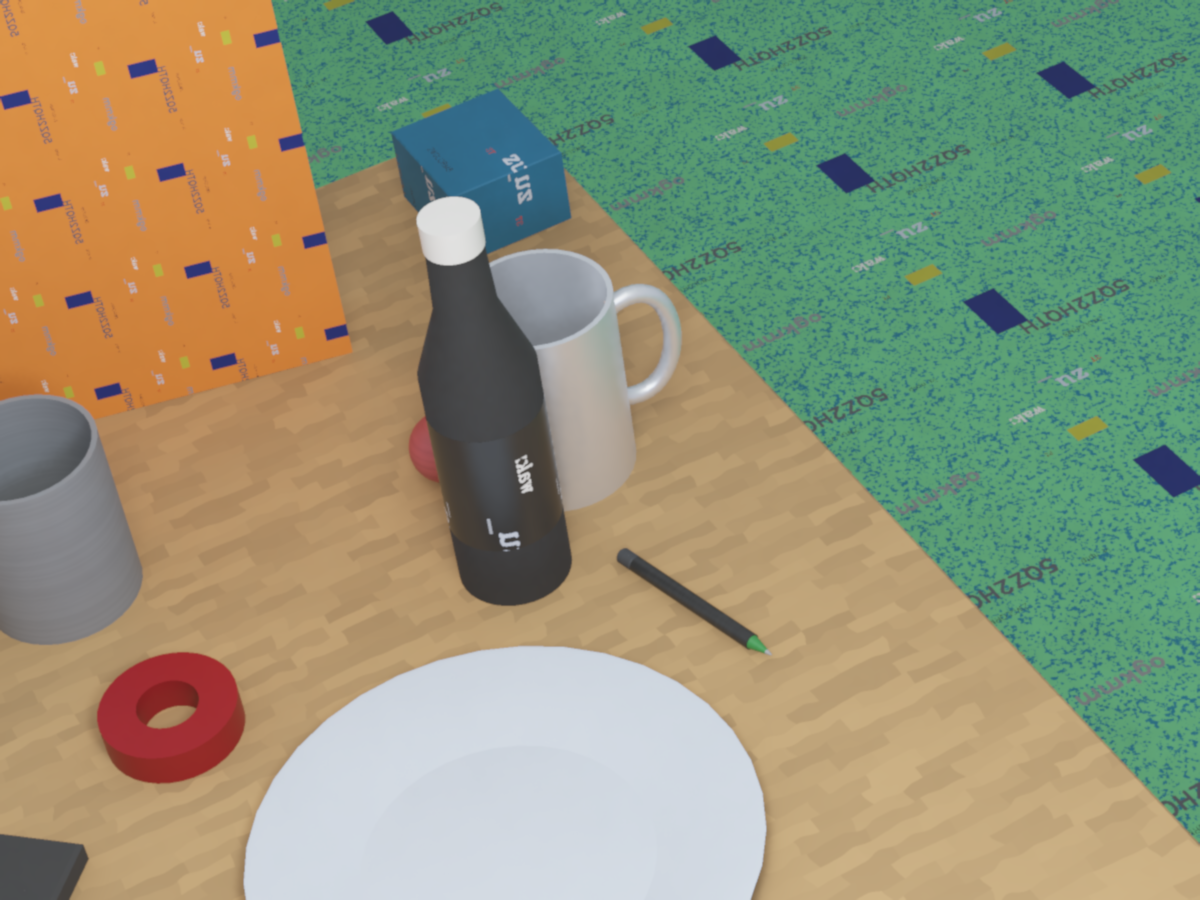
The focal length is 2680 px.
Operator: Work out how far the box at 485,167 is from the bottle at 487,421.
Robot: 0.3 meters
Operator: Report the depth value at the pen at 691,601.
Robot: 1.4 meters
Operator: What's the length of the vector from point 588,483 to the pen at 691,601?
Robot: 0.1 meters
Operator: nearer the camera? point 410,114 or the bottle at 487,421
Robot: The bottle at 487,421
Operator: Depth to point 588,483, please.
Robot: 1.4 meters
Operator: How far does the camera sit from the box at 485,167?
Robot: 1.6 meters
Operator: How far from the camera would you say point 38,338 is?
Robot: 1.5 meters
